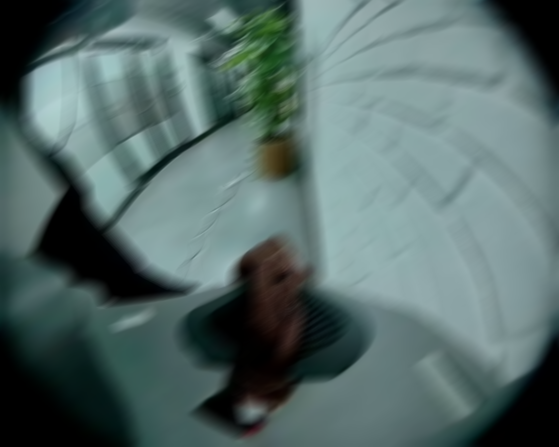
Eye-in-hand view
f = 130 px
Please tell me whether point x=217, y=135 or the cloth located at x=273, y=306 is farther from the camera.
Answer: Probably point x=217, y=135.
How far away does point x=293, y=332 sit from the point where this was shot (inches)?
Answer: It's roughly 3.2 inches from the lens.
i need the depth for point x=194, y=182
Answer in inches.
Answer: I'd say 54.8 inches.
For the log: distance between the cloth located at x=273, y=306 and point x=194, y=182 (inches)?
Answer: They're about 68.3 inches apart.
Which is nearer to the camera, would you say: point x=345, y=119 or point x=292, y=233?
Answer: Pretty sure it's point x=345, y=119.
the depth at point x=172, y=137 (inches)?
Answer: 81.2 inches from the camera.
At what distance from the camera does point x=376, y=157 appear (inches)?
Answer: About 7.5 inches from the camera.
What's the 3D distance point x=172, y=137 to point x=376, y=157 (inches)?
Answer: The distance is about 138.3 inches.
